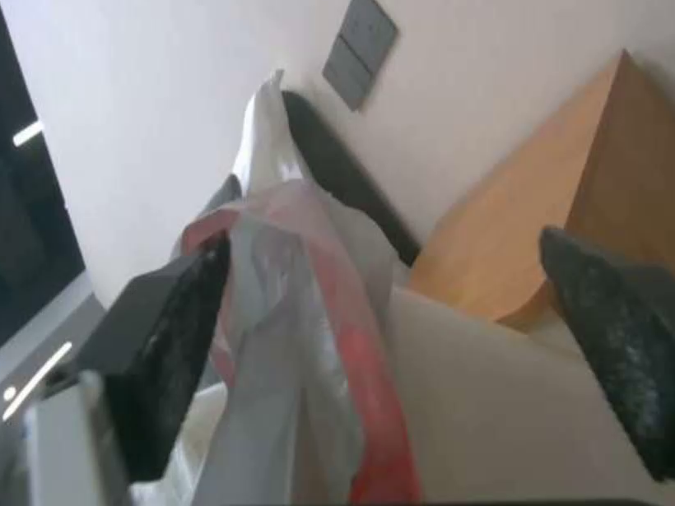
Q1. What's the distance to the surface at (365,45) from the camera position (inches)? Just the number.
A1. 31.7

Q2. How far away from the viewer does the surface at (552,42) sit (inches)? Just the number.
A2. 22.1

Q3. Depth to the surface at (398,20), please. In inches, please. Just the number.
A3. 28.7

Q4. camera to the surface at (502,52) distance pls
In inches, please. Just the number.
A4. 24.4

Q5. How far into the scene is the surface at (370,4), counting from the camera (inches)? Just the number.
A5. 29.8

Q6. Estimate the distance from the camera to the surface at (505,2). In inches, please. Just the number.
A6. 23.1

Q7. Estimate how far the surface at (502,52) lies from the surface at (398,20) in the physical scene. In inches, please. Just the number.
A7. 8.0

